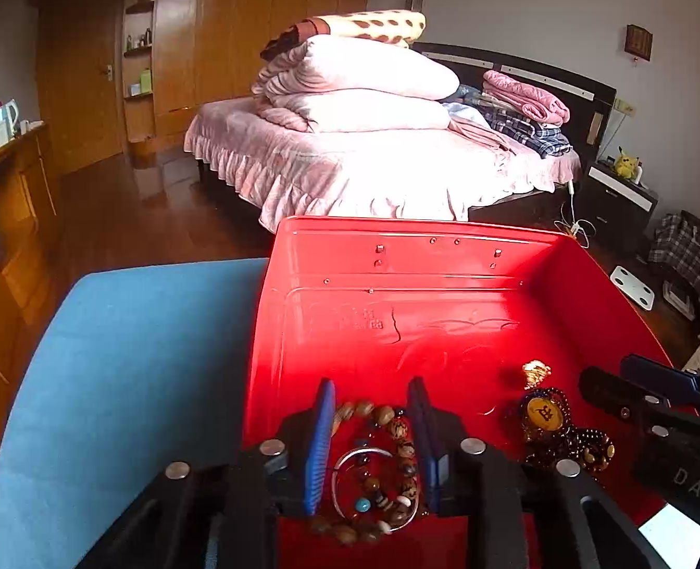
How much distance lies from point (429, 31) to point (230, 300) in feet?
10.68

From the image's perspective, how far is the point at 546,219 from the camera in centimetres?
164.1

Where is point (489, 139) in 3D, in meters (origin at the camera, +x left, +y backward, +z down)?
(-0.558, -1.122, -0.603)

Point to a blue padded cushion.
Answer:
(126, 366)

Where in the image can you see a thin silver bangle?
(341, 462)

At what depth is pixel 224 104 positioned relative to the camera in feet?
4.90

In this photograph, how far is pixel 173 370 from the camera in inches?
7.50

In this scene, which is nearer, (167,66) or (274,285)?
(274,285)

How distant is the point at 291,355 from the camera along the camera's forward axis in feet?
0.69

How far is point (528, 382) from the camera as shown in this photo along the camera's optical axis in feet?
0.63

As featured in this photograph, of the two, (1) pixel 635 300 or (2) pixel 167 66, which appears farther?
(2) pixel 167 66

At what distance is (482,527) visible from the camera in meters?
0.04

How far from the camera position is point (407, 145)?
0.89 meters

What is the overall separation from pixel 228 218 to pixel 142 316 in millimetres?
1397

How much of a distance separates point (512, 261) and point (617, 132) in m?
2.27

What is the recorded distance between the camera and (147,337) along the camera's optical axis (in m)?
0.21

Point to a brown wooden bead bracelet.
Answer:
(397, 449)

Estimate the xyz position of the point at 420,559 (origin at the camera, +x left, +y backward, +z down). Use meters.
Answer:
(-0.031, -0.108, 0.131)

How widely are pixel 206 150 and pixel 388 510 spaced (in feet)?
5.92

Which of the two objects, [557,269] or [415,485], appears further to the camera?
[557,269]
